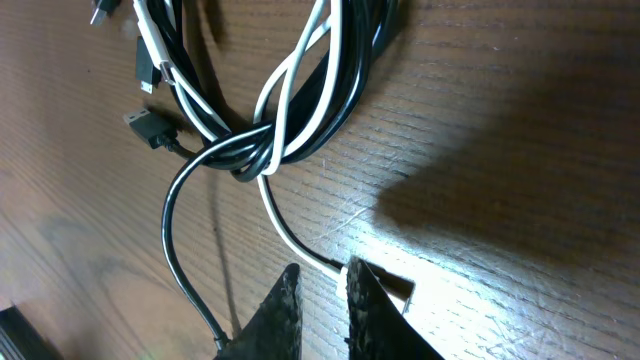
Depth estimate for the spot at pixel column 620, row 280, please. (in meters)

About 0.081 m.

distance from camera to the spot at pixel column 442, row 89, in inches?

About 3.7 in.

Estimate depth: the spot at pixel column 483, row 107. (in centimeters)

About 9.0 cm.

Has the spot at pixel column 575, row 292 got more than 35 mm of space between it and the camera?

Yes.

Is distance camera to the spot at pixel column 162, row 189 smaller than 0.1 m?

No.

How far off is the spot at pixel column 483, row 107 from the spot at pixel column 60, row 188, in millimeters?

About 310 mm.

